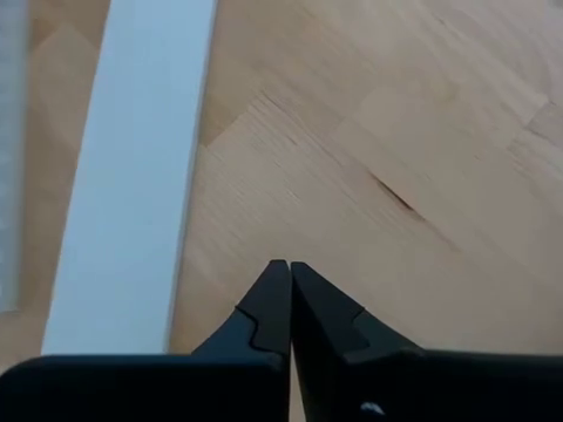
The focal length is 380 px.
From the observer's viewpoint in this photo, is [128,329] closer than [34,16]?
Yes

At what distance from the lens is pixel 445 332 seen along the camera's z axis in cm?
15.1

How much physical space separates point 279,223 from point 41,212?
4.22 inches

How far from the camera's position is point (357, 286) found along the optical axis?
15.5cm

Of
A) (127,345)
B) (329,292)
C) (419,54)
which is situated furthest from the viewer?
(419,54)

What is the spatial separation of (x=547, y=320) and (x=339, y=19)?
15.2cm

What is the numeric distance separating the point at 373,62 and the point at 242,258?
10.4 cm

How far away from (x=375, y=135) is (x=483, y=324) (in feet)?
0.28

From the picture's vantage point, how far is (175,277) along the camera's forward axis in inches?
6.07

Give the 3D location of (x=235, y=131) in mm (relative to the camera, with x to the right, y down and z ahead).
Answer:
(-21, -35, 170)

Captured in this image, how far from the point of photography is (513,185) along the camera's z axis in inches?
6.37

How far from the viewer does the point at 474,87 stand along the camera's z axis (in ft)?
0.56

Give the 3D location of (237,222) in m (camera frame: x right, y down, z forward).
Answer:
(-0.019, 0.005, 0.162)

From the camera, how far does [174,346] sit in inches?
5.96

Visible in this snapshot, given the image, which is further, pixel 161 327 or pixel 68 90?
pixel 68 90

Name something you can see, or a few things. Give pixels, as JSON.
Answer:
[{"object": "flat strip", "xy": [135, 176]}]

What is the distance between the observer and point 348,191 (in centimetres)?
16.3

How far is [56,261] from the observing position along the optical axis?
0.16m
